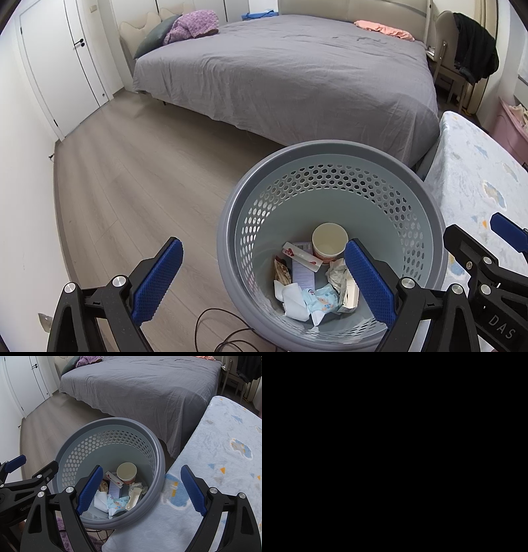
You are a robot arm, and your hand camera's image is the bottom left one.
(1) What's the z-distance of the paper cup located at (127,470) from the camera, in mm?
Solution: 379
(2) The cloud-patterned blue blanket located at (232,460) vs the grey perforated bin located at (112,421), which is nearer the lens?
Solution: cloud-patterned blue blanket
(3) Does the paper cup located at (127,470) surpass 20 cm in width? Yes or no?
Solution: no
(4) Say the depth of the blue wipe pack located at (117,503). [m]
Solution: 0.310
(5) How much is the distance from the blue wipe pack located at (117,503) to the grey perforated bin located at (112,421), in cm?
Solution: 25.2
